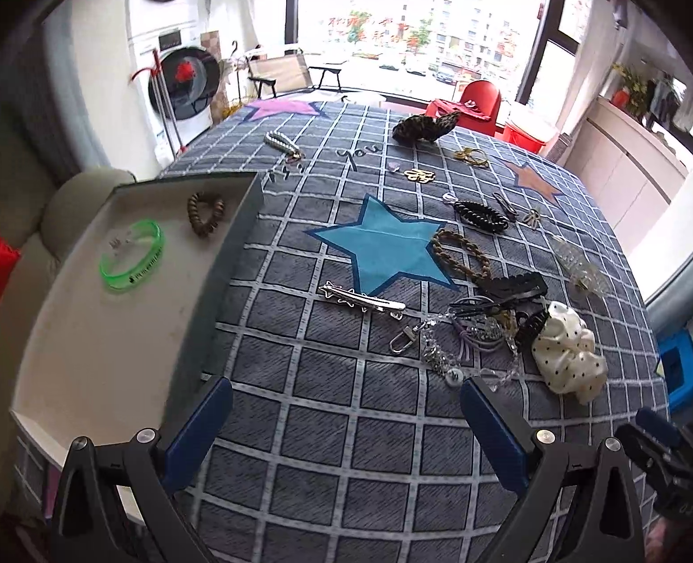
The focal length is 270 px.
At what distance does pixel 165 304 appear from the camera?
0.18 metres

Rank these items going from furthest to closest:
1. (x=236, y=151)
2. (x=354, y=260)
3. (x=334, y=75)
(x=334, y=75), (x=236, y=151), (x=354, y=260)

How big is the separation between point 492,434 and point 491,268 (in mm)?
193

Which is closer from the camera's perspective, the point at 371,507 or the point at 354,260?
the point at 371,507

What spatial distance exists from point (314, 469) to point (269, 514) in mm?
41

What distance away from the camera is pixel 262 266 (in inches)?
8.55

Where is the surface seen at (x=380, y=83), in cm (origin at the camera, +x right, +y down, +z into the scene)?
(25.3, -150.2, 167.7)

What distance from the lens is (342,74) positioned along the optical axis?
165.6cm

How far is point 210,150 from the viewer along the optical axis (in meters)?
0.34

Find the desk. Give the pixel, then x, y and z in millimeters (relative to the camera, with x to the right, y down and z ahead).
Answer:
[343,439], at (-2, 94, 145)

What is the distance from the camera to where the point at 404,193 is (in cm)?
28.9

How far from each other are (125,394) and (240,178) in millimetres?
215

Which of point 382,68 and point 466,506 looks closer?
point 466,506

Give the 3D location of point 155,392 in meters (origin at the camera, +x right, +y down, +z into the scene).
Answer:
(-0.133, 0.075, 0.146)

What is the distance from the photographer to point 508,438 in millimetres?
64

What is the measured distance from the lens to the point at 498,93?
118.2 cm

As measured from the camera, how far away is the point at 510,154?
0.43 meters

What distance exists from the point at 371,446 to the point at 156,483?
13.1 centimetres
